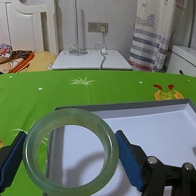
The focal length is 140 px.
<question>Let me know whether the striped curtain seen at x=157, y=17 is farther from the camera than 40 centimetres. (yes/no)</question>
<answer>yes</answer>
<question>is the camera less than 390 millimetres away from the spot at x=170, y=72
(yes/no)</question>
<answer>no</answer>
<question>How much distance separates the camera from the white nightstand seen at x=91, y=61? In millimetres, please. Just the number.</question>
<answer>928</answer>
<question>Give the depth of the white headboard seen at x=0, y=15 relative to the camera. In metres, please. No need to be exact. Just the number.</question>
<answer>0.84</answer>
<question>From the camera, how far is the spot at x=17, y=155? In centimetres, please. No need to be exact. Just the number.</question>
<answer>8</answer>
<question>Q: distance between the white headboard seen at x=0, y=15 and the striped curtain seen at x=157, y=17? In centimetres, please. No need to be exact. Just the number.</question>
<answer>128</answer>
